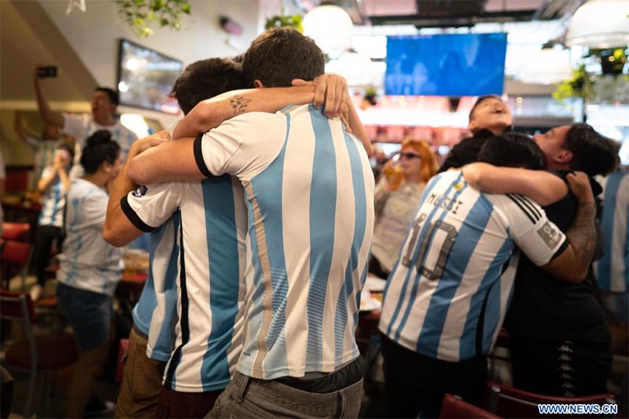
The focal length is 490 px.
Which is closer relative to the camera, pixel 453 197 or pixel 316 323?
pixel 316 323

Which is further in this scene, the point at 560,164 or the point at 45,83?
the point at 45,83

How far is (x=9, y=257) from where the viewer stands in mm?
3537

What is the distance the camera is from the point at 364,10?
880 centimetres

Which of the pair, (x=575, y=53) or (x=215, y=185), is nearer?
(x=215, y=185)

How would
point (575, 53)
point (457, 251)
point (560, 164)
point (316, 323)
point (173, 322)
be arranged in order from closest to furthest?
1. point (316, 323)
2. point (173, 322)
3. point (457, 251)
4. point (560, 164)
5. point (575, 53)

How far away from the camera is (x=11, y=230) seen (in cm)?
444

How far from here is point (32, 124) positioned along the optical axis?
868 centimetres

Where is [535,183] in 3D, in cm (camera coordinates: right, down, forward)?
(83, -10, 183)

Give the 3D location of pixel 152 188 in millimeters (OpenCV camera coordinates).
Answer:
(-425, -56, 1277)

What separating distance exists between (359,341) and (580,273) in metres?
1.27

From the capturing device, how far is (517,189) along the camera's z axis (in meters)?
1.81

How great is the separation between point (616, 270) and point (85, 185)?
368 cm

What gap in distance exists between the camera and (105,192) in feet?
9.44

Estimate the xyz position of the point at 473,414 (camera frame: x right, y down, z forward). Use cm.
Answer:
(46, 59, 141)

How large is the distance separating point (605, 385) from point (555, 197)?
0.77 meters

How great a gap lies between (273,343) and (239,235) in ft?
0.97

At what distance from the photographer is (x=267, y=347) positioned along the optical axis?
1106mm

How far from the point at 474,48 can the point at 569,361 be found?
8.27 feet

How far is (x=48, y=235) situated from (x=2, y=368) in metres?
3.89

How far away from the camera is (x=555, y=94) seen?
5676 millimetres

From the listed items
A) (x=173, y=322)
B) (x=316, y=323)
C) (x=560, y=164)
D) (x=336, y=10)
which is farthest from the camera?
(x=336, y=10)

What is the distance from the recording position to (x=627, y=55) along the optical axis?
2.97m
